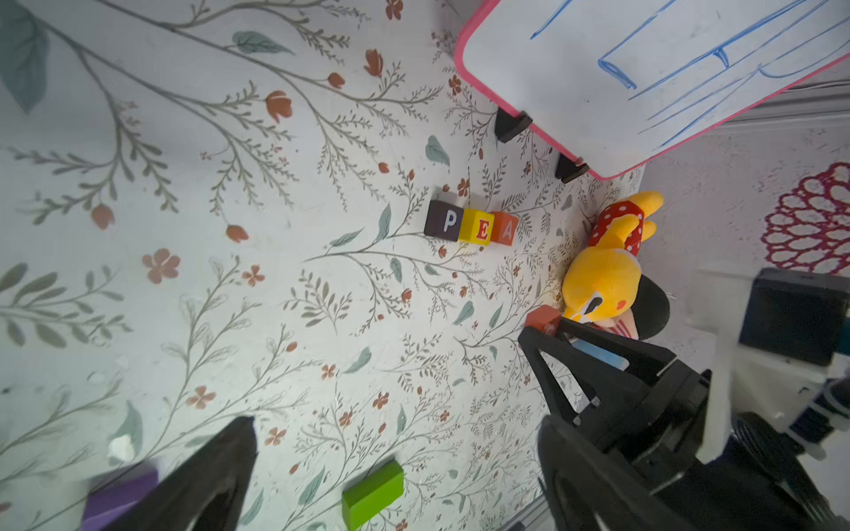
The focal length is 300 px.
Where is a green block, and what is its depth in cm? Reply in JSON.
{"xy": [370, 496], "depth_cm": 26.8}
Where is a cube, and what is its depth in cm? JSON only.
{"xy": [506, 222], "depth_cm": 30.4}
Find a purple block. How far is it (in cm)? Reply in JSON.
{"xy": [107, 504], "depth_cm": 15.6}
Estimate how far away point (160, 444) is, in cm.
17.3
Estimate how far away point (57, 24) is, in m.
0.122
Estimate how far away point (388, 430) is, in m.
0.286
